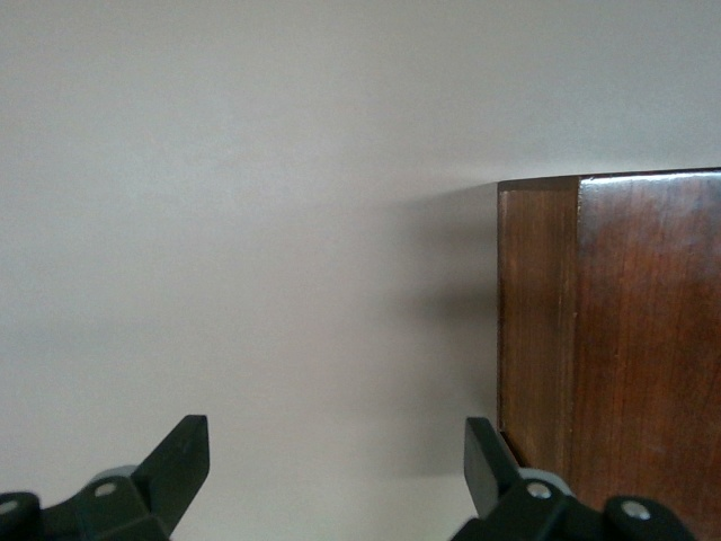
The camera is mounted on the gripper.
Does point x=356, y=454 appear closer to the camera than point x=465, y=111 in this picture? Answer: no
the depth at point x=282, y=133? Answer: around 53.8 centimeters
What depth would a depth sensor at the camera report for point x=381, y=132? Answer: around 53.8 centimeters
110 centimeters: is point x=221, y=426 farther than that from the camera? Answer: no
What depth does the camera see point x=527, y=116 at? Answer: around 53.5 centimeters
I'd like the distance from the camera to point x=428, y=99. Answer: around 53.1 centimeters
